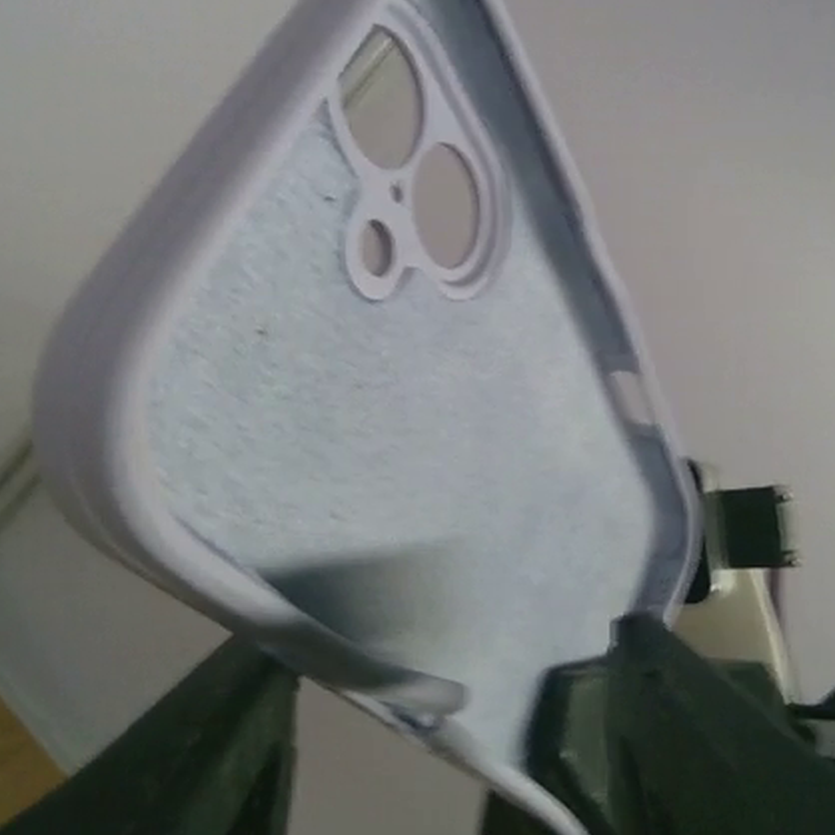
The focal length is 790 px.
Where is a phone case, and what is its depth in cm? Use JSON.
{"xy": [388, 464], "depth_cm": 9.1}
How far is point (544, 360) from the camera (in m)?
0.115
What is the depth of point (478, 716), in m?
0.117
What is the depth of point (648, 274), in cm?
55.0
